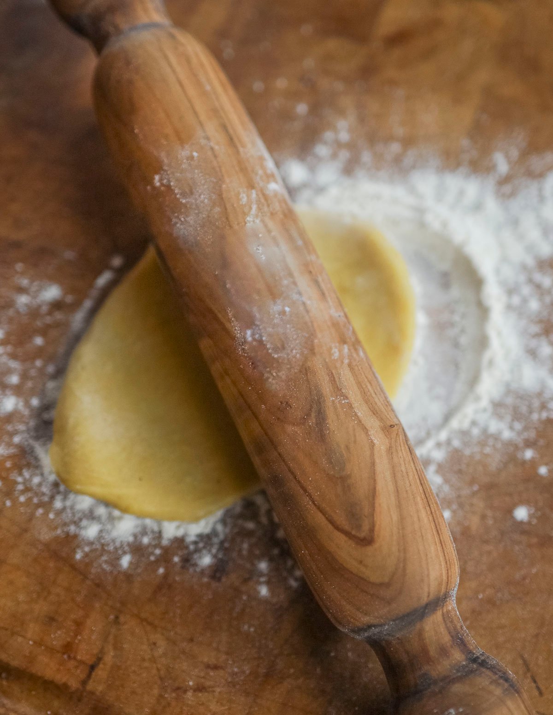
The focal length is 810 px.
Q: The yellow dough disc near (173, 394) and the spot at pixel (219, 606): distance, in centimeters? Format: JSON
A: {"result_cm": 8.5}
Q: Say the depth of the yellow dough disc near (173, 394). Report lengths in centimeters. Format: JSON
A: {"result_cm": 33.1}
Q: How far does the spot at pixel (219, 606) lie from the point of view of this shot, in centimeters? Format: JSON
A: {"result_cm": 31.3}
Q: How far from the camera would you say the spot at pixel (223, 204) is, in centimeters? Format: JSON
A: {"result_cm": 29.4}
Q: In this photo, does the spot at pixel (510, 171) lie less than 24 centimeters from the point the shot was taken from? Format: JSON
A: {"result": false}
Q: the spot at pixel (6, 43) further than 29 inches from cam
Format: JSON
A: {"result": false}
